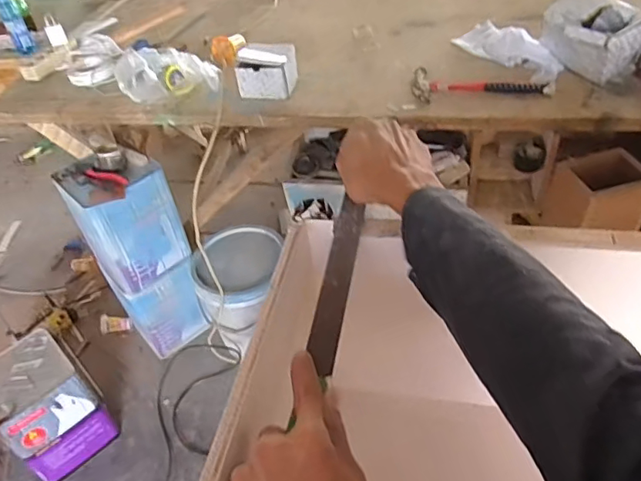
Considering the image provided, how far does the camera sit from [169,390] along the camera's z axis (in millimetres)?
1683

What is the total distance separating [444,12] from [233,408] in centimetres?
147.7

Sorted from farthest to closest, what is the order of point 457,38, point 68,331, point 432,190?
point 68,331 → point 457,38 → point 432,190

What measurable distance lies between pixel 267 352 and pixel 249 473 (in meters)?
0.11

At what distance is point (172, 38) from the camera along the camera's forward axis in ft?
5.32

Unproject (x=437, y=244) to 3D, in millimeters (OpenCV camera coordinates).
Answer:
(88, 3, 400)

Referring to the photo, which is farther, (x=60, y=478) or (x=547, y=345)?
(x=60, y=478)

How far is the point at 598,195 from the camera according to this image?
1.18m

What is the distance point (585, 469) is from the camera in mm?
273

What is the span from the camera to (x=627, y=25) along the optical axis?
3.838ft

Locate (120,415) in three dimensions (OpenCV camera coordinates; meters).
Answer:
(-0.621, 0.542, 1.649)

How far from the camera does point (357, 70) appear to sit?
135.2cm

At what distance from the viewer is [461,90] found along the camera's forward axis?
1.25 metres

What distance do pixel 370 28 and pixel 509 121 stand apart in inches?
22.28

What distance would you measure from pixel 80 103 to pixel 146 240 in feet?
1.30

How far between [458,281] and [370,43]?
1230 mm

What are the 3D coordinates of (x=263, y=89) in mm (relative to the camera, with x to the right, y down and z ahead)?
(-140, -368, 1297)

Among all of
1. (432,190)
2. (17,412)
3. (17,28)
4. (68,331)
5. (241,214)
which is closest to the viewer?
(432,190)

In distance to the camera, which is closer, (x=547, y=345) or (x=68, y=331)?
(x=547, y=345)

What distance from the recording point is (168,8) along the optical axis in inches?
69.00

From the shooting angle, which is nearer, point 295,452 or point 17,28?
point 295,452

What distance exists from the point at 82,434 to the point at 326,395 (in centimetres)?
137.1

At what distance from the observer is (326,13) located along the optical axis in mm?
1634
